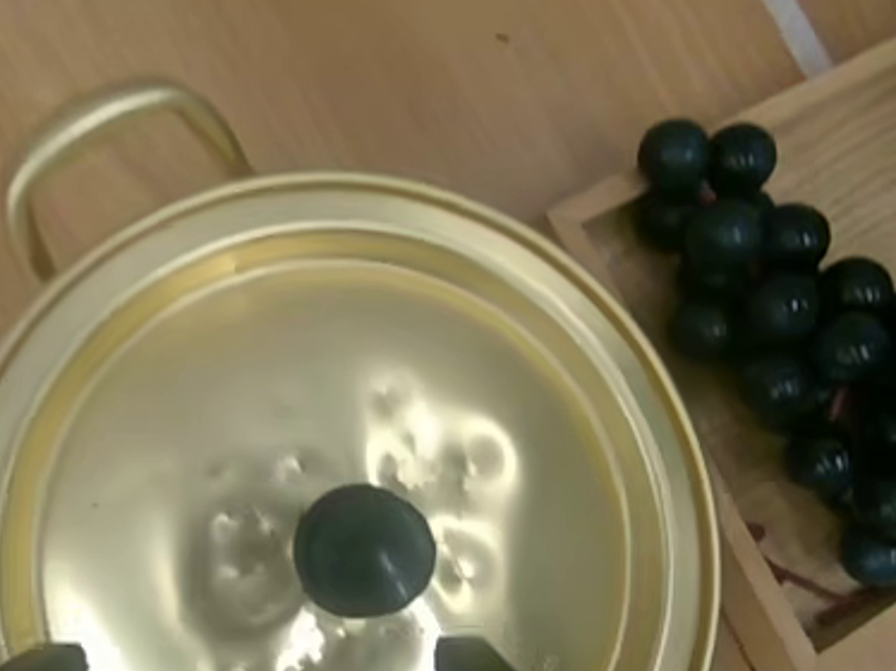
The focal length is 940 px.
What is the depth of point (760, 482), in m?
0.293
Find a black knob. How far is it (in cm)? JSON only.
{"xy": [362, 549], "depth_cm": 17.5}
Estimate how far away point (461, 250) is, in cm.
21.5
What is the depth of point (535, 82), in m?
0.304
